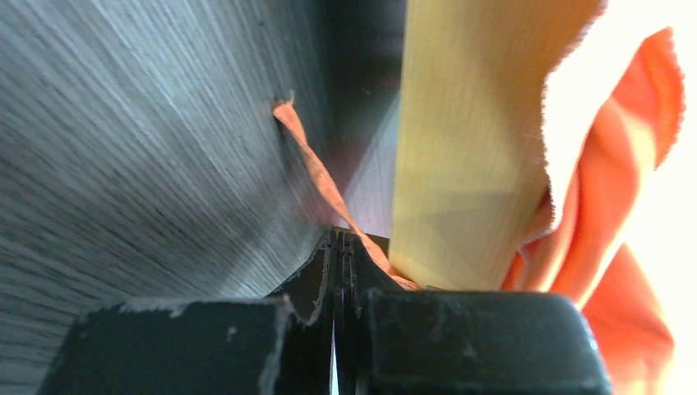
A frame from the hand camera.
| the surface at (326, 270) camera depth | 10cm. |
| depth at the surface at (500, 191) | 11cm. |
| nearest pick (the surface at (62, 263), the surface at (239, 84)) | The surface at (62, 263). |
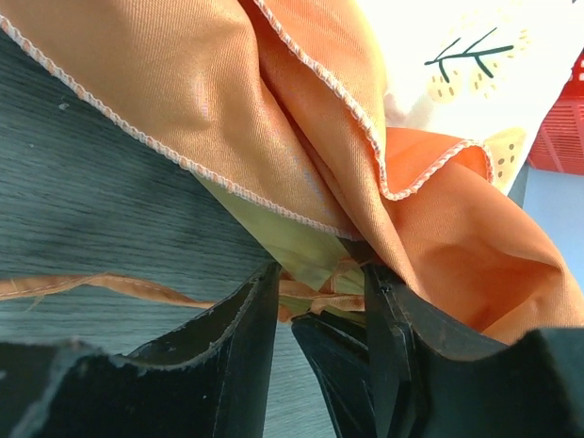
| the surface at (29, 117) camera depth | 15cm. |
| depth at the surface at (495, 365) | 4cm. |
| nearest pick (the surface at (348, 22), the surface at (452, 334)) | The surface at (452, 334). |
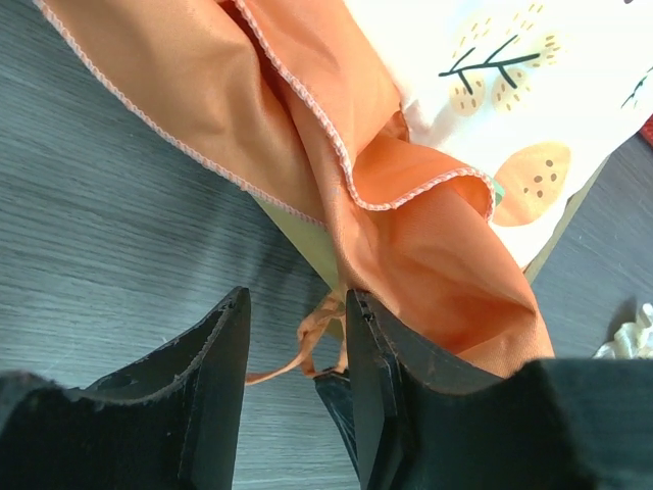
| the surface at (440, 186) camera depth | 14cm. |
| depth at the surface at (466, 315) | 14cm. |
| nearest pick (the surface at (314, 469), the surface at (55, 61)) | The surface at (55, 61). |
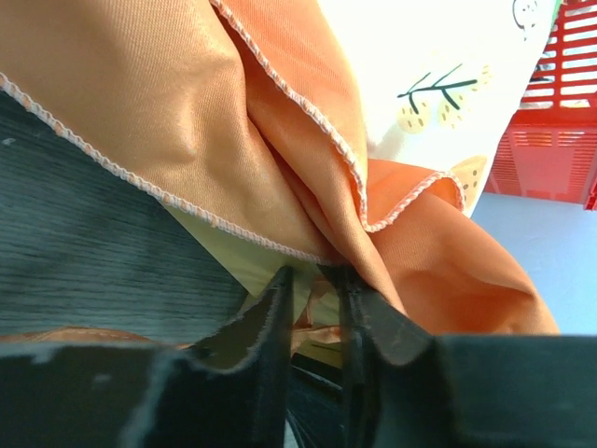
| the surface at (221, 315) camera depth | 24cm. |
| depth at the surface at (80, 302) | 17cm. |
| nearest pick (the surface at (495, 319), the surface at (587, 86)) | The surface at (495, 319). |
